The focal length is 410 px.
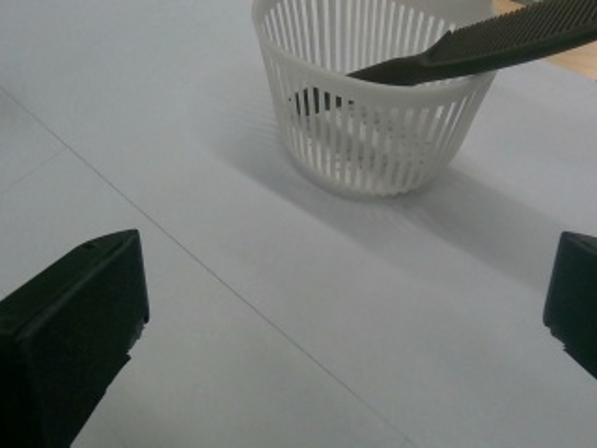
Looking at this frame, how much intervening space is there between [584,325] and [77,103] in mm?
371

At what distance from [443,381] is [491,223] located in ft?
0.340

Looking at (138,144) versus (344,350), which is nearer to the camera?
(344,350)

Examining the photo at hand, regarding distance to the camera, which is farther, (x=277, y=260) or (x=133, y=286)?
(x=277, y=260)

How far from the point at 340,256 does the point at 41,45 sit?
13.93 inches

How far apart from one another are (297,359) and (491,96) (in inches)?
9.56

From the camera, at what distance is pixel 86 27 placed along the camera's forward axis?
0.394m

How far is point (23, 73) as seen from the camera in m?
0.363

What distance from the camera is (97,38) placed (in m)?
0.383

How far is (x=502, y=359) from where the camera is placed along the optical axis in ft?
0.679

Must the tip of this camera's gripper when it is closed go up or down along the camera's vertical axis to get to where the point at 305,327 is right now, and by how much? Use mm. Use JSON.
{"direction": "down", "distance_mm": 51}

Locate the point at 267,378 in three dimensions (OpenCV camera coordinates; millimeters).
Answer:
(-16, 80, 212)

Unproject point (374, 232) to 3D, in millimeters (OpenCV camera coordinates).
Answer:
(47, 5, 252)

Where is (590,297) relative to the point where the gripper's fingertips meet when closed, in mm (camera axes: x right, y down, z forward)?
(46, 8, -34)

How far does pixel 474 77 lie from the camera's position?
0.603ft

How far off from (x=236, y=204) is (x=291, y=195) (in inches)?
1.49

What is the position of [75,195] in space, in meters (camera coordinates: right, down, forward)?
(-0.156, -0.020, 0.286)

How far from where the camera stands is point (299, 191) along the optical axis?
27.3 cm

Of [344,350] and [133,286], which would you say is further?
[344,350]

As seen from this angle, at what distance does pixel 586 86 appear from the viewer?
30.3 centimetres

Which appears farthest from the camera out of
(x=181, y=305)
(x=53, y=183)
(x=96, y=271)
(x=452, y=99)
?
(x=53, y=183)

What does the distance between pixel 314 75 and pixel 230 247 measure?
116 millimetres

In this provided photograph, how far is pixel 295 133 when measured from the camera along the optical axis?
0.253 meters

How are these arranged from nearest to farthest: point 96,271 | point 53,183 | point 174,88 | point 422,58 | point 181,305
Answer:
point 96,271, point 422,58, point 181,305, point 53,183, point 174,88

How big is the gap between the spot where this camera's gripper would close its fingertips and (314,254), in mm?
136

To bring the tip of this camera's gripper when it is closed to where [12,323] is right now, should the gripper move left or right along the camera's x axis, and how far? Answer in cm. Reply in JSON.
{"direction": "left", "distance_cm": 5.1}

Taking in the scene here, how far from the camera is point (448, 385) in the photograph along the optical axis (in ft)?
0.666
